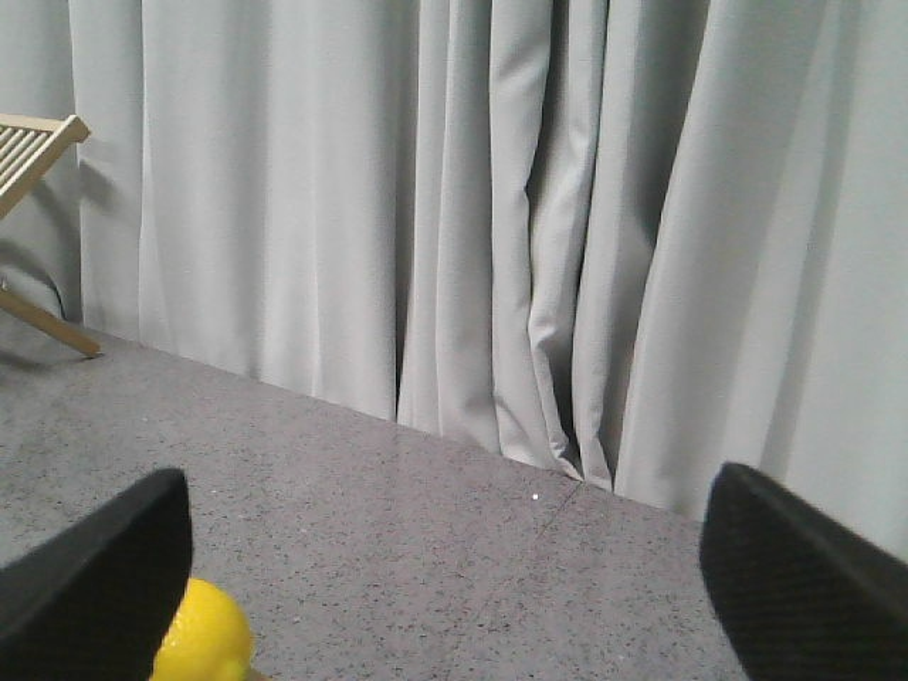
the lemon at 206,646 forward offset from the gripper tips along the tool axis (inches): 6
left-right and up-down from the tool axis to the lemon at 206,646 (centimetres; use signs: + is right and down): (-11, 17)
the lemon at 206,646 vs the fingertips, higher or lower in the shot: lower
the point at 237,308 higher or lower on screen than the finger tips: higher
